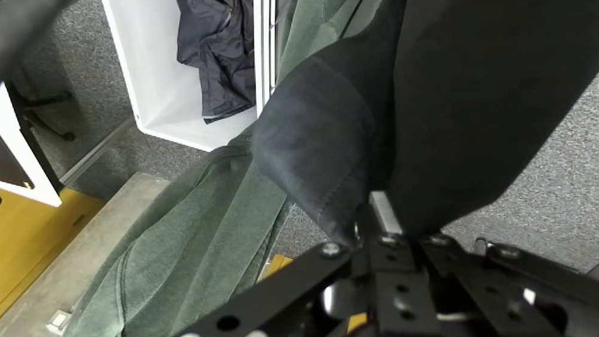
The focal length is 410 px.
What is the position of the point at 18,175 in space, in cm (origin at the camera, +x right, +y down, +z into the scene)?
(-112.4, 3.0, 167.7)

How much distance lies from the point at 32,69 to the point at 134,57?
1.709 m

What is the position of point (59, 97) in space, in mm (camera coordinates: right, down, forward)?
(-1384, -411, 2411)

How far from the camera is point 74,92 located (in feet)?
7.764

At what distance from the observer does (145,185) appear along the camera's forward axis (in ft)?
8.578

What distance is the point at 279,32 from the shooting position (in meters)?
0.874

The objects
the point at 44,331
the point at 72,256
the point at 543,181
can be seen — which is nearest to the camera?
the point at 543,181

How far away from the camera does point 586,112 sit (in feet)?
4.829

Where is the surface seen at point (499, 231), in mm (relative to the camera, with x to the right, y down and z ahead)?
(988, 309, 1997)

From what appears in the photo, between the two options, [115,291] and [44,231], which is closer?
[115,291]

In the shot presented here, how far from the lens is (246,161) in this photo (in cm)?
48.5

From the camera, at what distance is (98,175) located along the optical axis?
2.897m

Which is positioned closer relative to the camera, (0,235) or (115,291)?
(115,291)

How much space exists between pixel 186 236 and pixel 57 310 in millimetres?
2047

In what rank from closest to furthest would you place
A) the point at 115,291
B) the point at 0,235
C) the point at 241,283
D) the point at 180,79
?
1. the point at 115,291
2. the point at 241,283
3. the point at 180,79
4. the point at 0,235

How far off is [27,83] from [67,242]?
1.102 meters

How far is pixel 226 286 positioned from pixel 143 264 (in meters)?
0.078

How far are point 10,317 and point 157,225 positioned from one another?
7.029 feet

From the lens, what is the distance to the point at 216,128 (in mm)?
1226

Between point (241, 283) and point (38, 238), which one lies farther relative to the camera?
point (38, 238)

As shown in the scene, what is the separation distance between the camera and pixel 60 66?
2.266 m

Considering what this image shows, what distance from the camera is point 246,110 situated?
1.297 meters

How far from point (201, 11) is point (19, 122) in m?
0.878
